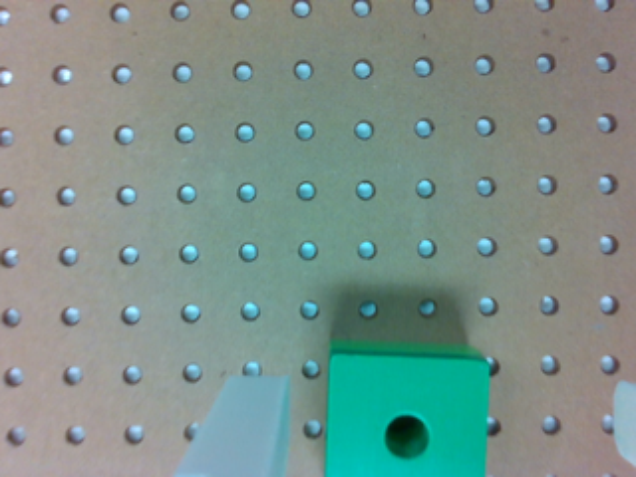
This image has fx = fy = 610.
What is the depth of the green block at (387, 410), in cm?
22.6
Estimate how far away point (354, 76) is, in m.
0.26
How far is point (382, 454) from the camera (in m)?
0.23
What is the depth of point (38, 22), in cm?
25.7
